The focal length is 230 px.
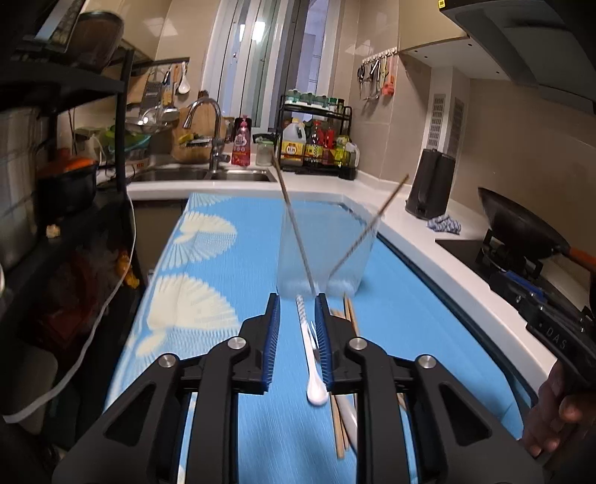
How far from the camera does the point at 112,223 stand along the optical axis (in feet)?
2.023

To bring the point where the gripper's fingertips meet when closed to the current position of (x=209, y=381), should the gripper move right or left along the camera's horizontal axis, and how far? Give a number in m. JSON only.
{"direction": "left", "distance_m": 0.027}

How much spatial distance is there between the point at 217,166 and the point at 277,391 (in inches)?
43.40

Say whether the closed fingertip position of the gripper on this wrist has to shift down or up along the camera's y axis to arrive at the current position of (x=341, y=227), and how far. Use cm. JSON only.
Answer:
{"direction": "up", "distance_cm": 5.6}

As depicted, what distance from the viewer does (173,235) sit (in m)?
0.492

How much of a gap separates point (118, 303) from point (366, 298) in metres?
0.806

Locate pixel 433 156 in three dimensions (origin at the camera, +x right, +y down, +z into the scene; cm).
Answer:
(42.7, -26.9, 59.5)

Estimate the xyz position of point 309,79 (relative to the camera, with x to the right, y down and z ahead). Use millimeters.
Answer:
(71, -1014, 1170)

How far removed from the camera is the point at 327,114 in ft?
3.691

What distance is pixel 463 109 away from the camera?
0.737m

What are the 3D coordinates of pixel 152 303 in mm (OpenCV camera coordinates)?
(-231, 98, 300)

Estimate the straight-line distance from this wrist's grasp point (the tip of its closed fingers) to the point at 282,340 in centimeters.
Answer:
18.3

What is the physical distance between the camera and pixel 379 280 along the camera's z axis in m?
0.440

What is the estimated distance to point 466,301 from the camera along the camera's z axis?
1.101ft

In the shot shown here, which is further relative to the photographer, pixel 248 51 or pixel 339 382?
pixel 248 51

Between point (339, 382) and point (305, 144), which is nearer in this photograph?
point (339, 382)

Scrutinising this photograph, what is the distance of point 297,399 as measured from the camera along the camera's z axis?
0.682ft

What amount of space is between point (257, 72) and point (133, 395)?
152.8 centimetres

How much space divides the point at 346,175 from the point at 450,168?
0.596m

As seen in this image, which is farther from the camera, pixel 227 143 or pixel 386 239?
pixel 227 143

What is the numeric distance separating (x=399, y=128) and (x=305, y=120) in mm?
543

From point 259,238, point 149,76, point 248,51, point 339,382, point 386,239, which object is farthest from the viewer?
point 248,51

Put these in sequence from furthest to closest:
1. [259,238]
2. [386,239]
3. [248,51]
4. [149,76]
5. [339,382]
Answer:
[248,51] > [149,76] > [386,239] > [259,238] > [339,382]

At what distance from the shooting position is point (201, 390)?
53mm

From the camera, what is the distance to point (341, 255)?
34.8cm

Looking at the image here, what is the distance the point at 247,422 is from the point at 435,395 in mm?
209

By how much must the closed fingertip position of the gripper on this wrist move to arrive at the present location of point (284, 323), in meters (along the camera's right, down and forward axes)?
(-0.019, 0.082, 0.183)
